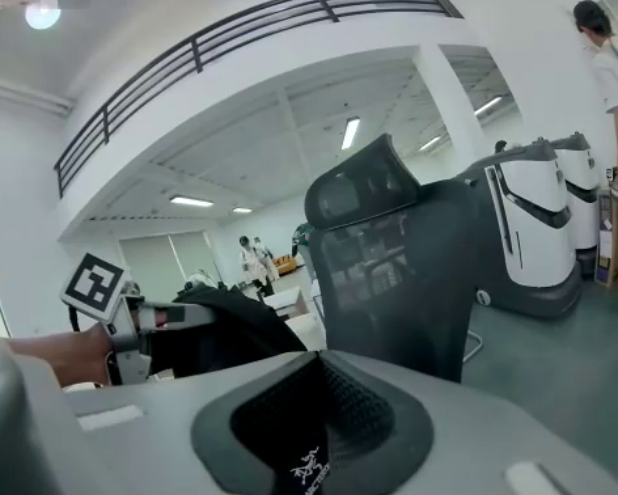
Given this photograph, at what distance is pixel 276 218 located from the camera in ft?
19.444

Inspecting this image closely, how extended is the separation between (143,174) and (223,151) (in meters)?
1.158

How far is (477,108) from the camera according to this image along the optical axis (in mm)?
2758

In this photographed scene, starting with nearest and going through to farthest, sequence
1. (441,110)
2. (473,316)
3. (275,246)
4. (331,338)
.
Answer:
(331,338), (473,316), (441,110), (275,246)

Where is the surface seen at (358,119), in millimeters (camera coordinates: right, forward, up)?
(678, 2523, 1830)

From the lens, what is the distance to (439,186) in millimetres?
319

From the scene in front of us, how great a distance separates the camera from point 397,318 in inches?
16.34

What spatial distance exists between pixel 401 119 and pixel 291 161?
2.411 m

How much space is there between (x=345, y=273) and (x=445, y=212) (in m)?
0.313

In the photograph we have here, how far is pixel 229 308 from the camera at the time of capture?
24.5cm

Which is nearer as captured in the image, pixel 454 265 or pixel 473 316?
pixel 454 265

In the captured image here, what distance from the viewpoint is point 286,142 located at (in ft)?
10.258

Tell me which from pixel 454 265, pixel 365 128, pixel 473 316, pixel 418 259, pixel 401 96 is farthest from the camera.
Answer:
pixel 365 128

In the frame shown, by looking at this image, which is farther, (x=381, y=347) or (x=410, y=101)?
(x=410, y=101)

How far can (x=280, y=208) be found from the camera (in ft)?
19.401

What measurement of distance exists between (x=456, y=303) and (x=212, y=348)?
402 mm

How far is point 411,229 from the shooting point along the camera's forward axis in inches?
14.67

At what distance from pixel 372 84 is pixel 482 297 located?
9.296 feet

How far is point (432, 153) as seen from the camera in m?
5.275

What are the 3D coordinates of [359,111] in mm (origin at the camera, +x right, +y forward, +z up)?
(786, 2818, 2203)

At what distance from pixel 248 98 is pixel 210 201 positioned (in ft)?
9.355

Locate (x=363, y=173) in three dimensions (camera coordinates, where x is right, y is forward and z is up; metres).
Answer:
(0.123, 0.433, 0.171)

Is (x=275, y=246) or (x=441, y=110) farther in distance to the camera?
(x=275, y=246)
